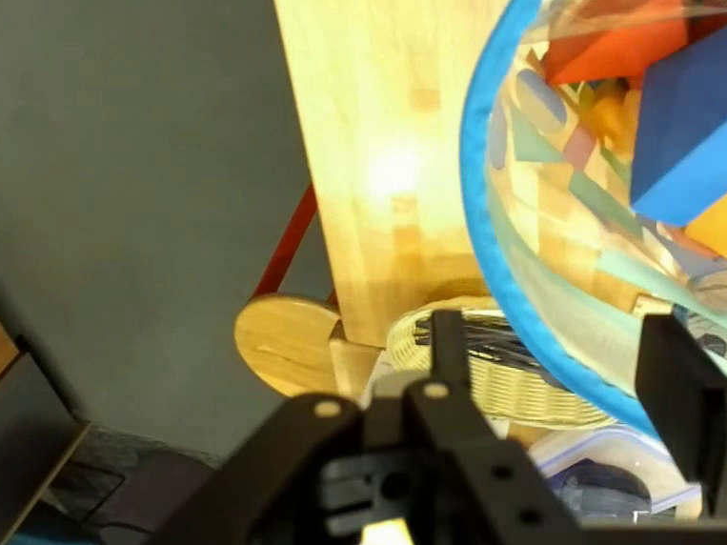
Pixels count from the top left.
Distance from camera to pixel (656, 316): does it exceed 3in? yes
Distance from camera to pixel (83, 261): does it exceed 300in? no
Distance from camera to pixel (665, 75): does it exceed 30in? no
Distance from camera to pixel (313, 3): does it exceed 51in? no
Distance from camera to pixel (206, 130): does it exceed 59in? yes
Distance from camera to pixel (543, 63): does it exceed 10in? yes
